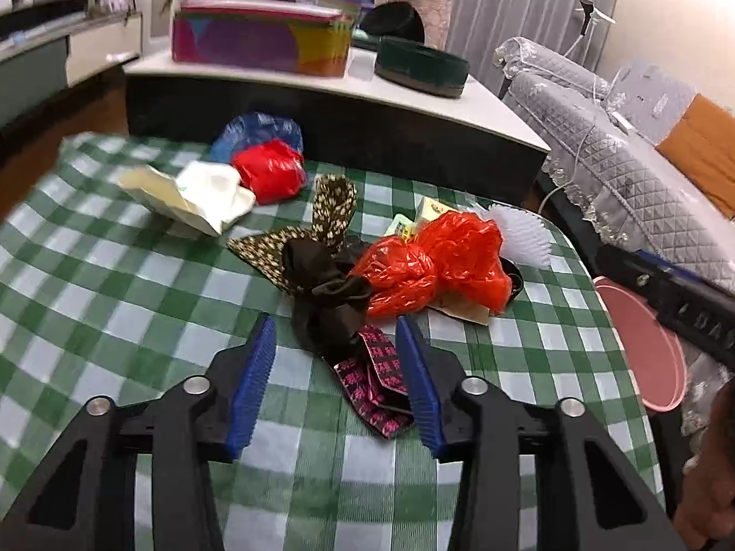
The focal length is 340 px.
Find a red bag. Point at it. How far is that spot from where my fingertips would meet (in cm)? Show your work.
Where the fingertips would meet: pixel (337, 324), depth ≈ 13.1 cm
Red bag: pixel (270, 167), depth ≈ 33.7 cm
Forward = object depth - fingertip depth = 33.7 - 13.1 = 20.6 cm
Right of the fingertips ≈ -6.7 cm
Down from the fingertips ≈ -10.3 cm
Straight-line distance = sqrt(forward^2 + right^2 + down^2) = sqrt(20.6^2 + (-6.7)^2 + (-10.3)^2) = 24.0 cm
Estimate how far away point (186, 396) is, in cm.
7.0
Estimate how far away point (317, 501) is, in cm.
14.8
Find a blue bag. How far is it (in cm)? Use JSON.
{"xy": [255, 127], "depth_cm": 35.9}
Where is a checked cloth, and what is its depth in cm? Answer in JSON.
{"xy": [89, 295], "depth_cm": 21.4}
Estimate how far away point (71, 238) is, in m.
0.251
